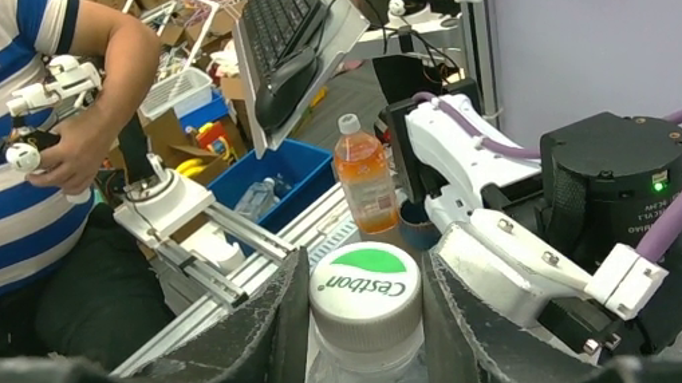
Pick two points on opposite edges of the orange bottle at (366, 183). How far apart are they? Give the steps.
Physical size ~ 19.7 cm
Opposite edges: (347, 114), (379, 230)
Size in the image = sqrt((379 - 347)**2 + (230 - 114)**2) = 120 px
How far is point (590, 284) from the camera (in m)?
0.158
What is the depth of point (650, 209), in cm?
21.2
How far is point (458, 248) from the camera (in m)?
0.176
